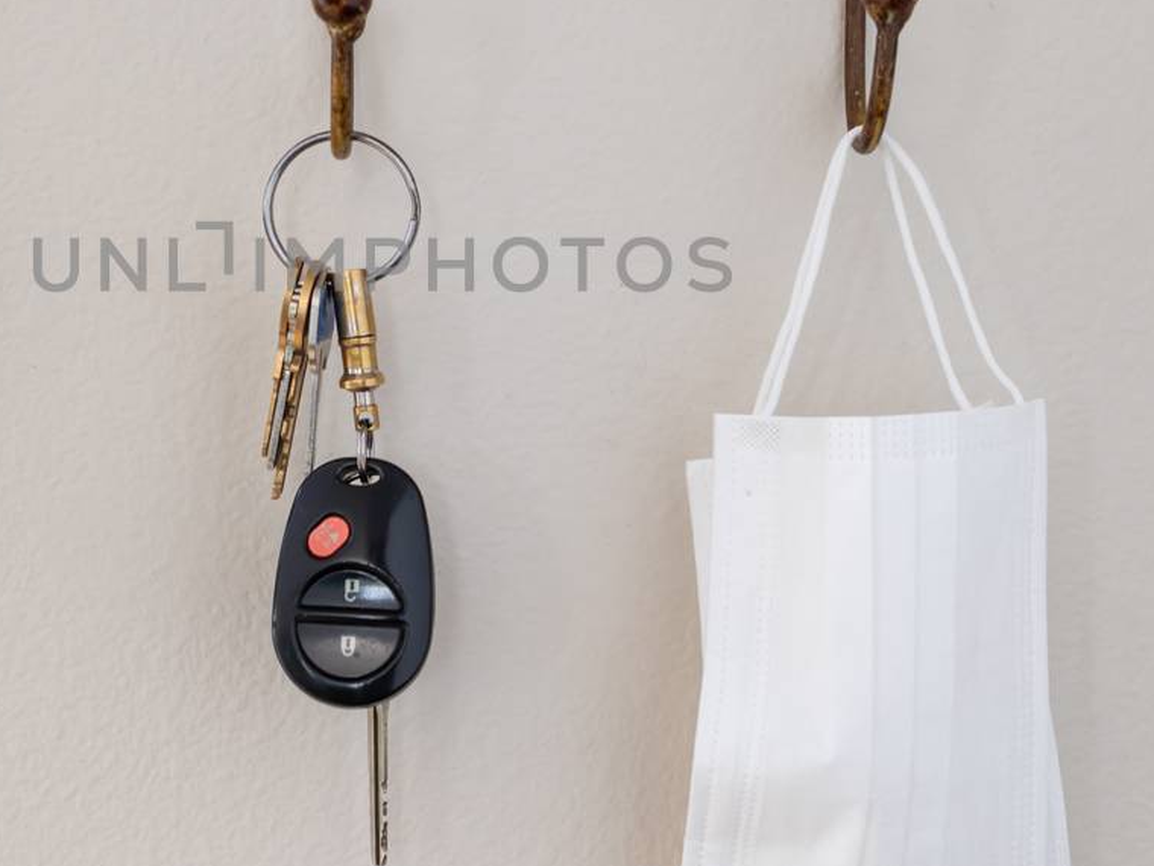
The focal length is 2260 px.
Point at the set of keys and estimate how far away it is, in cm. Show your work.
Position in the image: (346, 524)
Endpoints: (312, 263), (380, 860)
Size in the image = √((380 - 312)² + (860 - 263)²) = 601 px
True size ≈ 14.8 cm
Depth = focal length · true size / size in the image = 2260 · 14.8 / 601 = 55.7 cm
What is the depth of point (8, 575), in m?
0.601
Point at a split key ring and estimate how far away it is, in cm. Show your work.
Position in the image: (359, 143)
Endpoints: (266, 183), (419, 211)
Size in the image = √((419 - 266)² + (211 - 183)²) = 156 px
True size ≈ 4.0 cm
Depth = focal length · true size / size in the image = 2260 · 4.0 / 156 = 57.9 cm
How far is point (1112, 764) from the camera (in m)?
0.607
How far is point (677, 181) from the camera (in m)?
0.599
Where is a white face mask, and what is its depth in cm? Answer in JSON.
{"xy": [873, 761], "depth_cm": 56.4}
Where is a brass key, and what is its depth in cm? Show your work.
Position in the image: (290, 369)
Endpoints: (274, 496), (305, 257)
Size in the image = √((305 - 274)² + (496 - 257)²) = 241 px
True size ≈ 5.9 cm
Depth = focal length · true size / size in the image = 2260 · 5.9 / 241 = 55.3 cm
